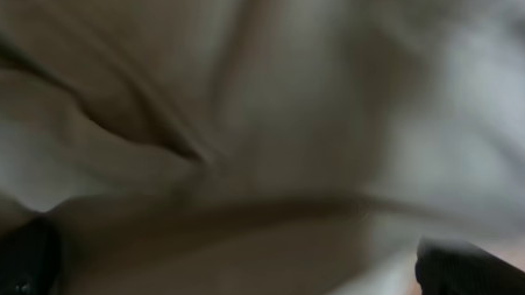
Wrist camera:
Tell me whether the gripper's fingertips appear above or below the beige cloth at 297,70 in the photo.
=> below
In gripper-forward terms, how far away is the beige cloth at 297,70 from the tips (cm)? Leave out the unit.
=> 1.9
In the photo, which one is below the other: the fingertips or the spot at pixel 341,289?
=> the spot at pixel 341,289
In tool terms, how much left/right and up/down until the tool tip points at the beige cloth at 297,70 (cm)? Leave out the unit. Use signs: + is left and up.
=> [-1.5, +3.9]
